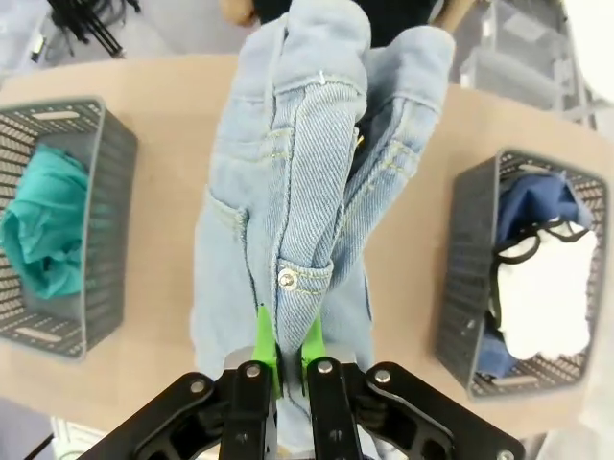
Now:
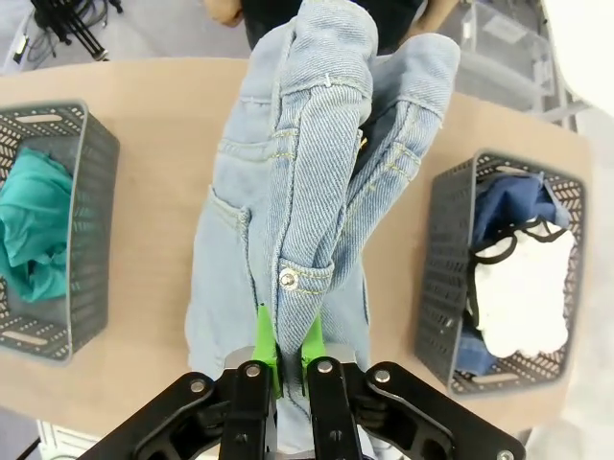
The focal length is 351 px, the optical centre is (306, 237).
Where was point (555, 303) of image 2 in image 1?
[576, 304]
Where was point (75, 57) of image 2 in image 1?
[93, 55]
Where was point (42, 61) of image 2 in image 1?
[60, 60]
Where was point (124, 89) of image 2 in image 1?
[141, 86]
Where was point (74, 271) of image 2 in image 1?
[89, 268]
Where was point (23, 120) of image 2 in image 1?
[40, 117]
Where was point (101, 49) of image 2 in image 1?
[119, 47]
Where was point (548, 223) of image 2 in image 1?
[571, 223]
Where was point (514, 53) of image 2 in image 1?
[534, 51]
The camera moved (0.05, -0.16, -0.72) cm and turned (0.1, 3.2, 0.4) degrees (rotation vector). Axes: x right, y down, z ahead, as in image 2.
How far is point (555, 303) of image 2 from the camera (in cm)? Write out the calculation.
Match in image 1: (576, 304)
Lens distortion: too large to triangulate
Depth by eye ≈ 37.7 cm
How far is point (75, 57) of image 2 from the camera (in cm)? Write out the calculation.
Match in image 1: (93, 55)
Lens distortion: too large to triangulate
Depth by eye ≈ 122.2 cm
